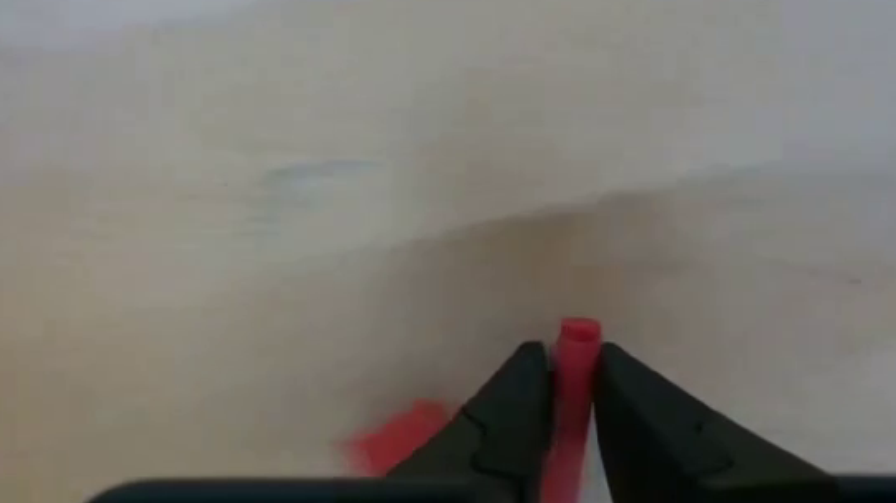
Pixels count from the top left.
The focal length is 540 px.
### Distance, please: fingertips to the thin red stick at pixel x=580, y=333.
About 1.1 cm straight-line.

